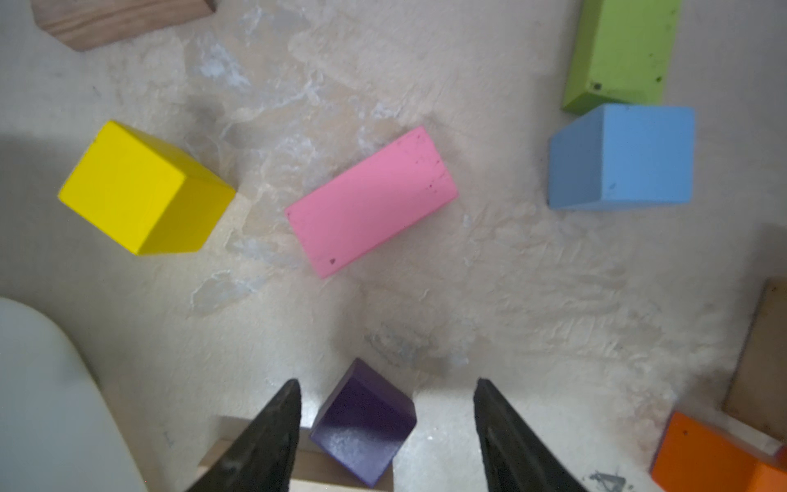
With the gripper held fixed, is a leftward move what the orange block seen at [703, 460] needs to line up with it? Reply YES or NO. YES
Is it the yellow cube seen at [140, 190] or the purple cube seen at [365, 422] that is closer to the gripper's fingertips? purple cube
Which way across the photo must the blue block seen at [621, 156] be dragged so that it reaches the pink bar? Answer right or left. left
Tell me if the blue block seen at [621, 156] is up or down from the purple cube seen at [365, 422] in this photo. up
